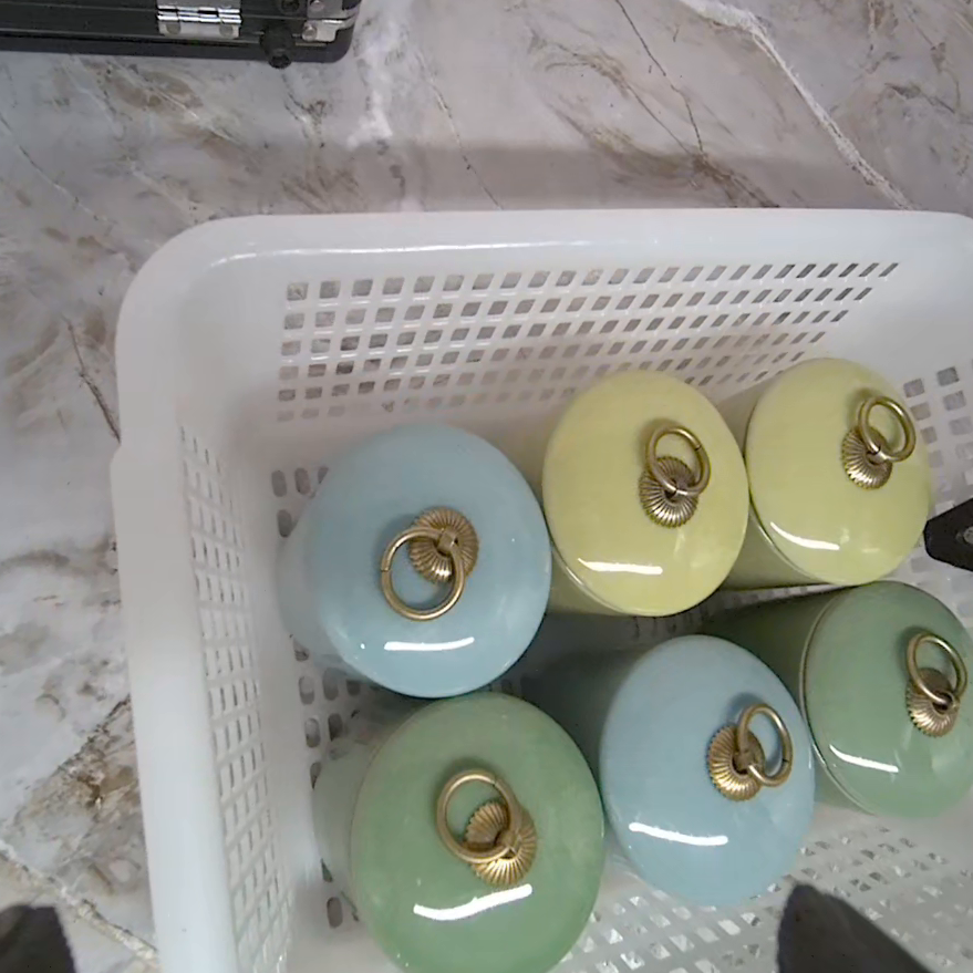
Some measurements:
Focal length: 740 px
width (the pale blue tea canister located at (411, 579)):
7.6 centimetres.
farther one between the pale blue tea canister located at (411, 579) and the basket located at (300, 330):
The basket.
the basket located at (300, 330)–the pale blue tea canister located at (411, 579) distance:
8.9 centimetres.
